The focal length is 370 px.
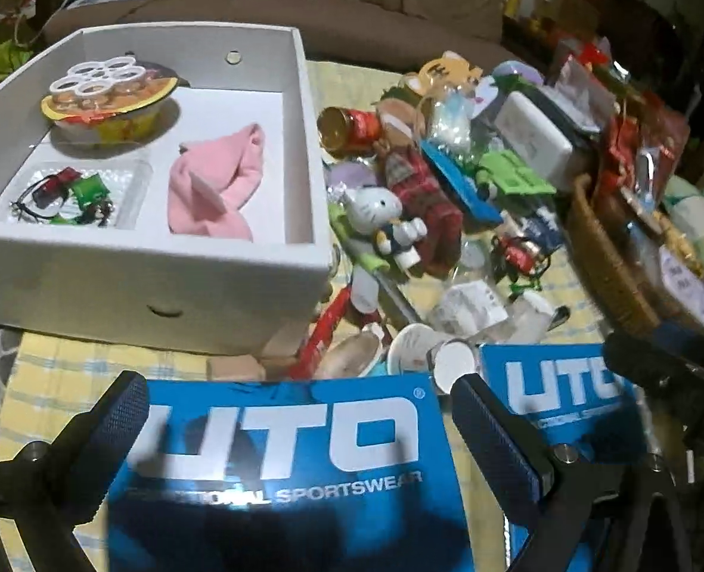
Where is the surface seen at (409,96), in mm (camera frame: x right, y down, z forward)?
(78, -233, 411)

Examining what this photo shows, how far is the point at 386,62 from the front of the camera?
1.01 m

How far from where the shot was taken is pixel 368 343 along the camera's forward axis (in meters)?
0.23

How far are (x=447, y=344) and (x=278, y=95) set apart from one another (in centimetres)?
41.4

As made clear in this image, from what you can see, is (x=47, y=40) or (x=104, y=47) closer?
(x=104, y=47)

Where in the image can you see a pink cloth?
(213, 186)

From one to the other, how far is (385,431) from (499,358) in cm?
9.4

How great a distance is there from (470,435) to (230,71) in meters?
0.50

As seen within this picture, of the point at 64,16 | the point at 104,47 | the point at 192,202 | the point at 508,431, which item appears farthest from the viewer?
the point at 64,16

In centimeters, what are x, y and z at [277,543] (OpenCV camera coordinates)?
(-2.7, 10.9, 12.4)

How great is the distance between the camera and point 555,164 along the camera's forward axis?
45.3 centimetres

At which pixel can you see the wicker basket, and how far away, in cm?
(607, 252), 32.7 cm

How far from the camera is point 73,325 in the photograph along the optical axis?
0.601 feet

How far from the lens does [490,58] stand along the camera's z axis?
1111mm

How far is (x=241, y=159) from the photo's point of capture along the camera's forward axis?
31.7cm

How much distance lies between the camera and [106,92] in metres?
0.27

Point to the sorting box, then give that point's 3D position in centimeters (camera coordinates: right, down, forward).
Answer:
(118,282), at (-11.5, -0.1, 15.6)

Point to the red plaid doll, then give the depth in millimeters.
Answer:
(419, 193), 300 millimeters

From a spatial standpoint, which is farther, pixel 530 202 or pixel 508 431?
pixel 530 202

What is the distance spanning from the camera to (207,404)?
0.514 feet

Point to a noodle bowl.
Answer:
(111, 109)

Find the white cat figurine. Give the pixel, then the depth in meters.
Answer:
(382,223), 0.279 meters

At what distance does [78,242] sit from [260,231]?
0.17 meters
